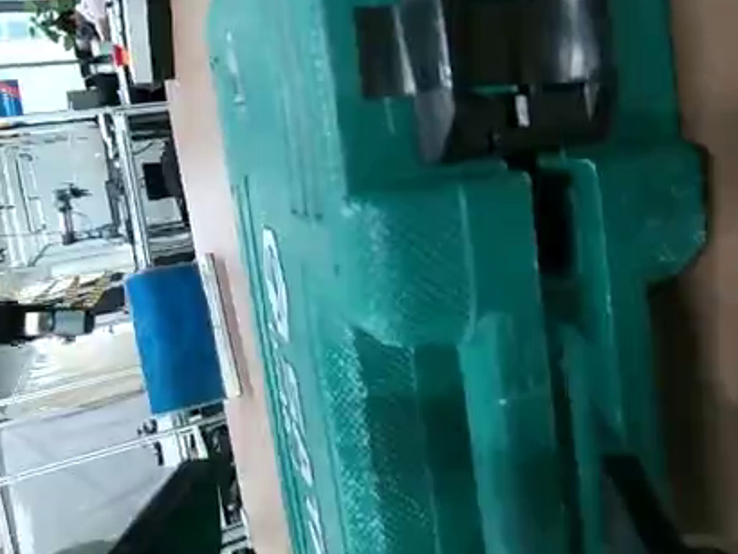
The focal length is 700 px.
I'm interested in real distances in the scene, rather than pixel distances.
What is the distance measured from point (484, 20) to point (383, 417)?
0.089m

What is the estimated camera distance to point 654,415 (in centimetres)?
16.2

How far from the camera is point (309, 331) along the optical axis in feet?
0.681

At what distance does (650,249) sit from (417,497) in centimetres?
7.8

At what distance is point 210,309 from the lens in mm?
1150

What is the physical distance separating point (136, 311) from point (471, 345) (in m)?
1.047

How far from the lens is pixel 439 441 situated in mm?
163

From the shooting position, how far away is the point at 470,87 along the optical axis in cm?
13.3

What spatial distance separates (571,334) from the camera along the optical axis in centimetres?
15.9

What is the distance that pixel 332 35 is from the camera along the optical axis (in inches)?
5.32

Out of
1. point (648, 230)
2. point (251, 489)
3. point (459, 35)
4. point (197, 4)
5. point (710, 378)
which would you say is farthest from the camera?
point (251, 489)

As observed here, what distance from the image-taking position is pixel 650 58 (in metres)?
0.157

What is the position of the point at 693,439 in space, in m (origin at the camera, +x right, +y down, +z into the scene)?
(0.090, 0.045, 0.187)

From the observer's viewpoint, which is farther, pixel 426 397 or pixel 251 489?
pixel 251 489

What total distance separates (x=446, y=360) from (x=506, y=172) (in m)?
0.045

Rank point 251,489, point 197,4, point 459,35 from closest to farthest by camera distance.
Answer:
1. point 459,35
2. point 197,4
3. point 251,489

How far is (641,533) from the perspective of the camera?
0.352ft

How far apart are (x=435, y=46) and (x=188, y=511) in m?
0.097

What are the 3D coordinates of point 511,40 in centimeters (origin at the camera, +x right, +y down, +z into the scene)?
(2.9, -4.7, 13.5)

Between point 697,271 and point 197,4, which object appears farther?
point 197,4

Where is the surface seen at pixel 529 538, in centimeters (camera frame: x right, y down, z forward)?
(3.5, 5.6, 15.2)

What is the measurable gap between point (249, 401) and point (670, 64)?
3.297ft

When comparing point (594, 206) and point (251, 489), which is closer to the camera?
point (594, 206)
